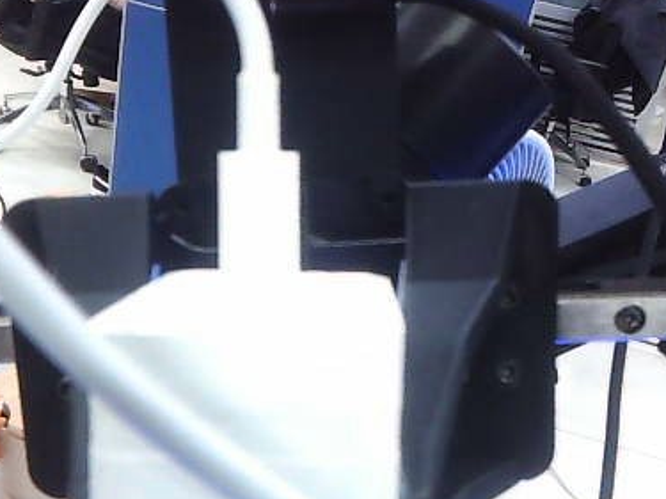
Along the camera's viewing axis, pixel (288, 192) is 10.0 centimeters out.
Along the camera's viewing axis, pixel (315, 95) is 17.6 centimeters out.
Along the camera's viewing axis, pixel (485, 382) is 16.2 centimeters out.
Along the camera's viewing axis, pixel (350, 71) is 17.5 centimeters out.
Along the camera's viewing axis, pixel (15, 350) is 16.7 centimeters out.
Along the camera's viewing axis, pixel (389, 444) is 8.0 centimeters out.
